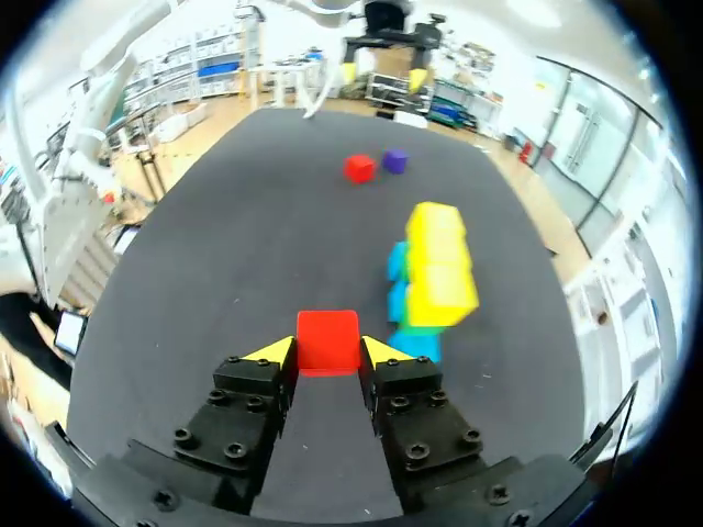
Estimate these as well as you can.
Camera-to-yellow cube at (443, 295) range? 0.122 m
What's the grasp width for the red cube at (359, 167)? 0.045 m
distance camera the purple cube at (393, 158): 0.346 m
